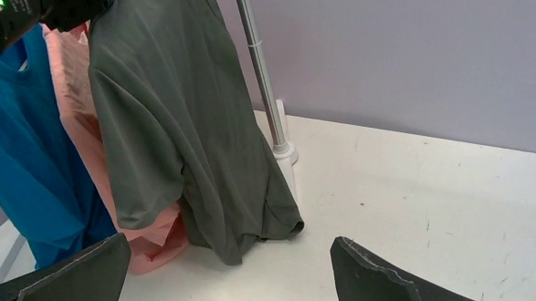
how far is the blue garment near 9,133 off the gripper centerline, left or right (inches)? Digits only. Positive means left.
+11.4
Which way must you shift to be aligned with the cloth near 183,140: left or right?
left
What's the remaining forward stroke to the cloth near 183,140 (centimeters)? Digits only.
24.0
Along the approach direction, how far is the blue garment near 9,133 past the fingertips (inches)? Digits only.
10.5
